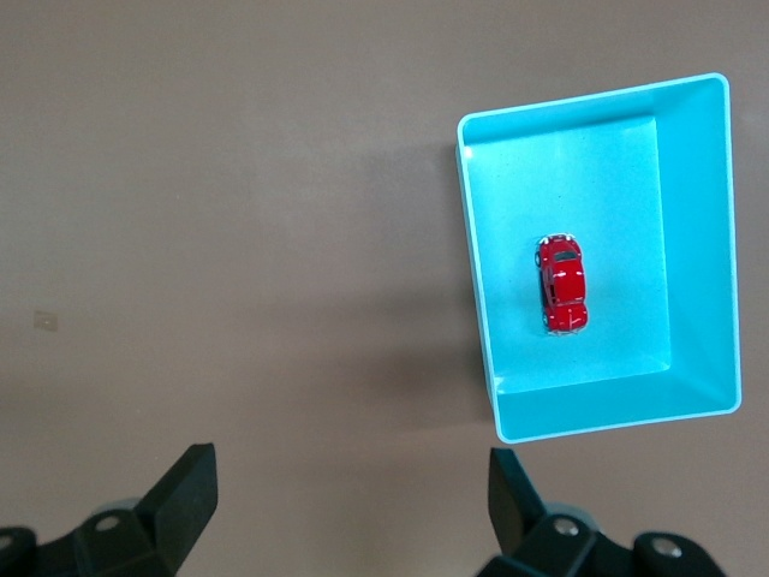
Query: For grasp planning: is the width of the car near (559, 253) more than 3 cm? Yes or no?
Result: yes
Query: Relative to the blue box near (620, 168), how far left/right, up/down and forward/back is the car near (559, 253), using the camera's directions? Use centimetres.
Result: left: 7.5, down: 9.6, back: 1.5
